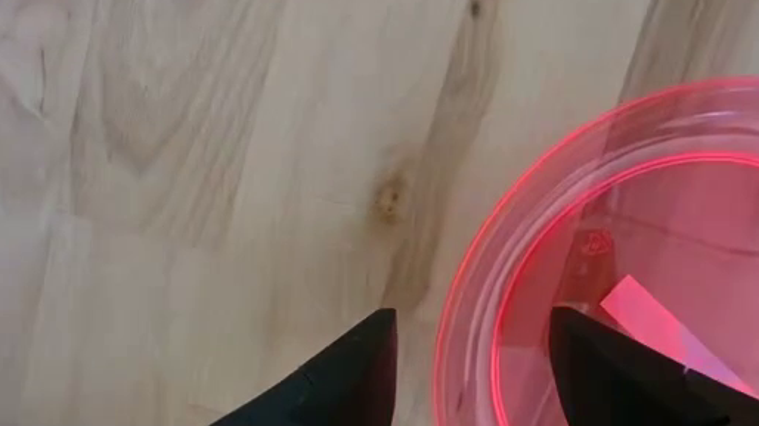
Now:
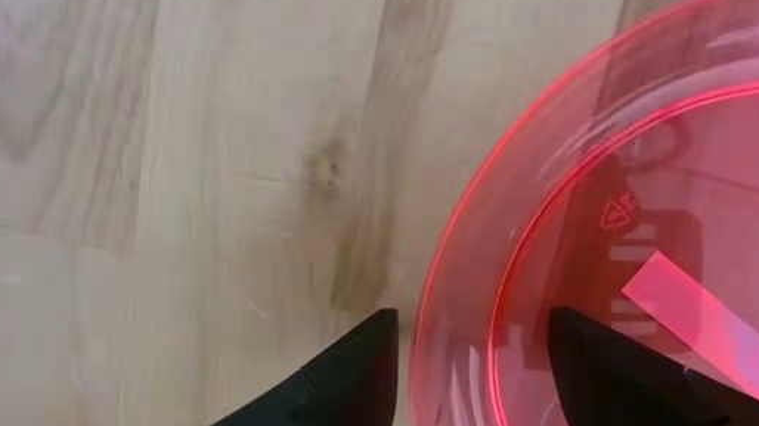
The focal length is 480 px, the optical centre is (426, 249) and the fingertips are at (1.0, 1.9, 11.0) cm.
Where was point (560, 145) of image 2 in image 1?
[571, 179]
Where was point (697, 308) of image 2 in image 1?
[661, 325]
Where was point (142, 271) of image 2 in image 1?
[228, 270]
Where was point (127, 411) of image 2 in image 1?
[199, 389]
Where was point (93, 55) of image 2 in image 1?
[213, 96]
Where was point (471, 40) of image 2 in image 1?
[509, 109]
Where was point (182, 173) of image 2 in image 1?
[272, 192]
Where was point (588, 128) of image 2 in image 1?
[594, 169]
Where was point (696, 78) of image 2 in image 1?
[675, 143]
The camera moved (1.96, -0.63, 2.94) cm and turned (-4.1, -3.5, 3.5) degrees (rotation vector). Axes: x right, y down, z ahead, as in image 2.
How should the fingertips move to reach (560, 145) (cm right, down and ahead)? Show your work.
Same point in image 1: (571, 179)
Lens distortion: small
Without the rotation = (571, 179) rotated by (4.1, 3.5, -3.5) degrees = (600, 132)
Disparity in x = 600 − 560 = 40 px
Pixels from centre = 600 − 426 = 174 px
Depth = (focal length × move right − pixels from centre × move ahead) / disparity = (480 × 1.96 − 174 × 2.94) / 40 = (940.8 − 511.56) / 40 = 429.24 / 40 = 10.7 cm
Right of the camera = (x − centre x) × depth / focal length = (560 − 426) × 10.7 / 480 = 3.0 cm
Down from the camera = (y − centre y) × depth / focal length = (145 − 249) × 10.7 / 480 = -2.3 cm
From the fingertips = (right, down, depth) − fingertips = (3.0, -2.3, 10.7) − (1.0, 1.9, 11.0) = (2.0, -4.2, -0.3) cm
Is that point where the fingertips would close? no
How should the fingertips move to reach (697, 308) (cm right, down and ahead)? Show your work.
Same point in image 1: (661, 325)
Lens distortion: small
Without the rotation = (661, 325) rotated by (4.1, 3.5, -3.5) degrees = (700, 276)
Disparity in y = 276 − 308 = -32 px
Pixels from centre = 276 − 249 = 27 px
Depth = (focal length × move down − pixels from centre × move ahead) / disparity = (480 × (-0.63) − 27 × 2.94) / (-32) = (-302.4 − 79.38) / (-32) = -381.78 / (-32) = 11.9 cm
Right of the camera = (x − centre x) × depth / focal length = (697 − 426) × 11.9 / 480 = 6.7 cm
Down from the camera = (y − centre y) × depth / focal length = (308 − 249) × 11.9 / 480 = 1.5 cm
From the fingertips = (right, down, depth) − fingertips = (6.7, 1.5, 11.9) − (1.0, 1.9, 11.0) = (5.7, -0.4, 0.9) cm
Is that point where the fingertips would close? no
